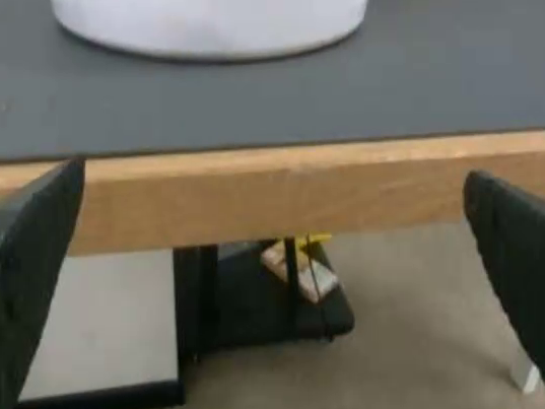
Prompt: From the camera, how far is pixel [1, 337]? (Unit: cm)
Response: Along the camera's viewing axis, pixel [1, 337] is 8.4 centimetres out.

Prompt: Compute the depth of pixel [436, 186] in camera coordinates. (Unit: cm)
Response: Along the camera's viewing axis, pixel [436, 186] is 17.8 centimetres out.

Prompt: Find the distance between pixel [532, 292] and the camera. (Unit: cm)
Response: Pixel [532, 292] sits 10.2 centimetres from the camera.

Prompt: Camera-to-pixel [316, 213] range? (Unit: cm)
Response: The camera's distance to pixel [316, 213] comes out to 17.2 centimetres.

